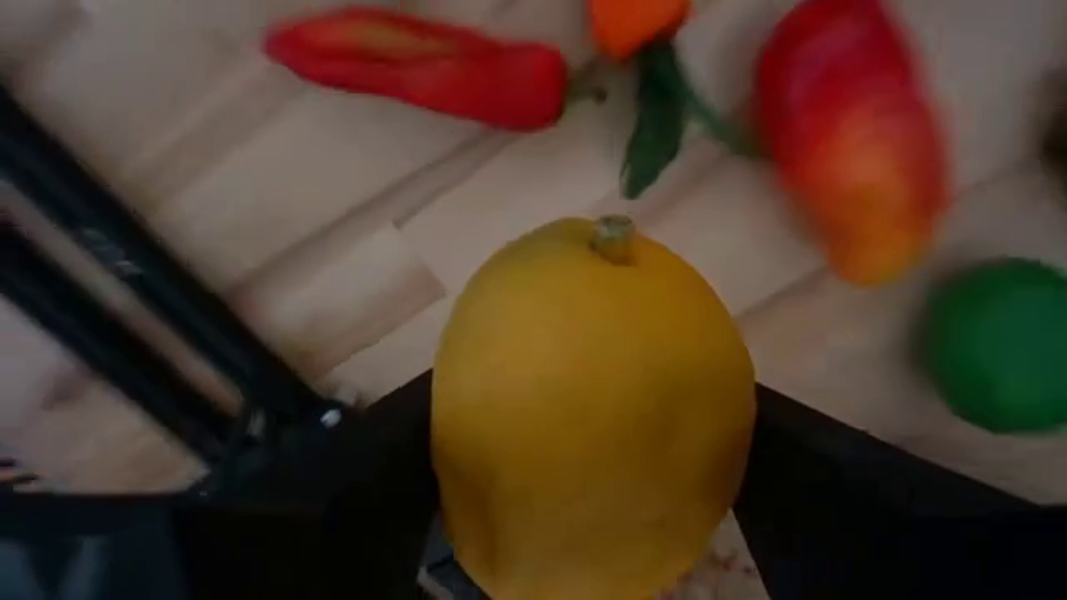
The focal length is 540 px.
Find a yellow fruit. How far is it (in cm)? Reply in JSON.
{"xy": [587, 409], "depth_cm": 7.6}
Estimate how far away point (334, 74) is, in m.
0.212
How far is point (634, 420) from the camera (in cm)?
7.7
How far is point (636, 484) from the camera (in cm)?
7.9
